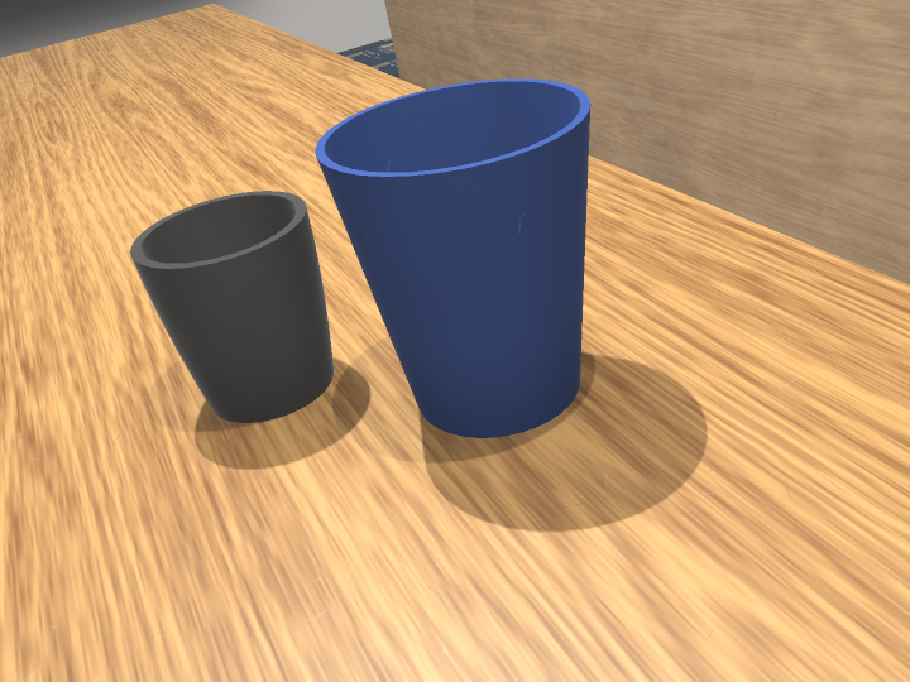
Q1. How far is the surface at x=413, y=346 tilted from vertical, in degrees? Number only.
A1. 8

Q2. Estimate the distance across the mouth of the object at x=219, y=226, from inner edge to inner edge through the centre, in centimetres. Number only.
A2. 6

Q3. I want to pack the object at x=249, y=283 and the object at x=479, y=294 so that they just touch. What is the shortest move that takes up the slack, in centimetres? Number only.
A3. 2

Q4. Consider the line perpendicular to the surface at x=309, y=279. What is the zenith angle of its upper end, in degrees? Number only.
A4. 86

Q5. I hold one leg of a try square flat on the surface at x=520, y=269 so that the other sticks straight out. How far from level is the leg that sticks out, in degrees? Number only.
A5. 7

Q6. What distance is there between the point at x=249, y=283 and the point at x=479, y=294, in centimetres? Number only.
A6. 9

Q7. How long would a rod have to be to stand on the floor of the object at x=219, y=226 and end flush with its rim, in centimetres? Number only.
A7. 7

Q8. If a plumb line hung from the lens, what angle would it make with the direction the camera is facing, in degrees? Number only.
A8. 59

